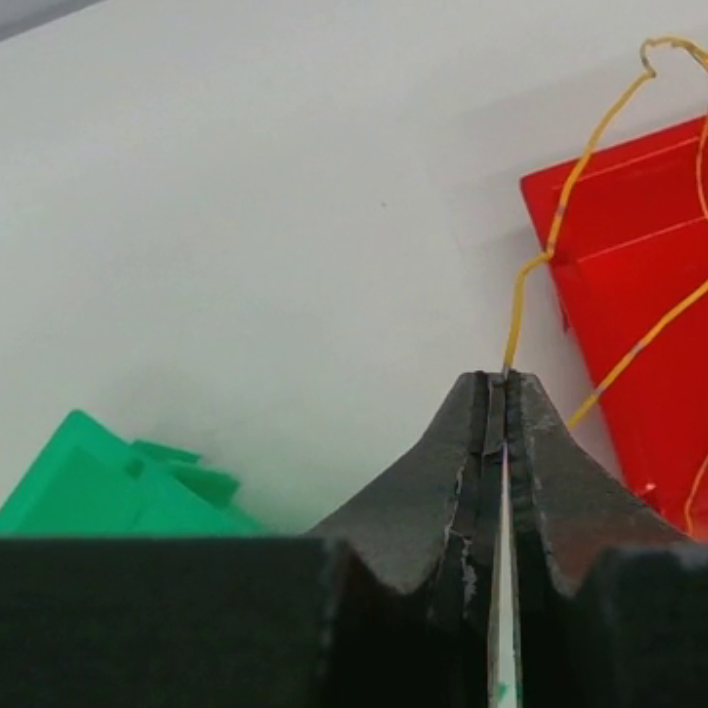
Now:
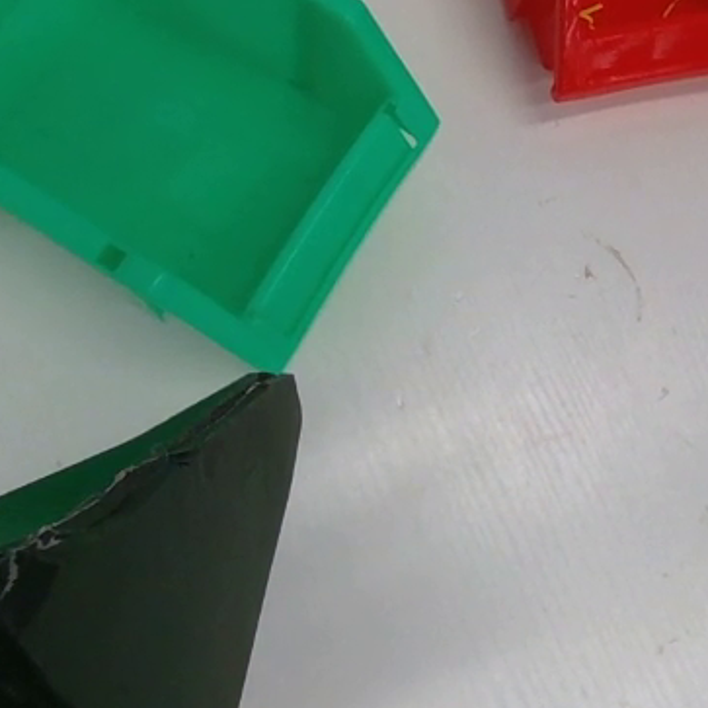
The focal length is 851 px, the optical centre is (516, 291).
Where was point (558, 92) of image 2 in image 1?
hidden
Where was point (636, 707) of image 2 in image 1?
out of view
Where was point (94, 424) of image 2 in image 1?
out of view
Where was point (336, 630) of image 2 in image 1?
out of view
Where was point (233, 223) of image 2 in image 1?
out of view
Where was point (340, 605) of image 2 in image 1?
out of view
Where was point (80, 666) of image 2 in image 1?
on the gripper
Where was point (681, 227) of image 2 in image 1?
out of view
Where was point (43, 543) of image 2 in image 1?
on the gripper
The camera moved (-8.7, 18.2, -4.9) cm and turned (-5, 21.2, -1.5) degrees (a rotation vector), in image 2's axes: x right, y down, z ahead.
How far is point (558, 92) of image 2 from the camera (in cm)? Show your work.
Same point in image 1: hidden, so can't triangulate
Estimated depth: about 35.4 cm
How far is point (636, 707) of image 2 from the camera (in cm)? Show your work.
Same point in image 1: out of view, so can't triangulate
Estimated depth: about 33.2 cm
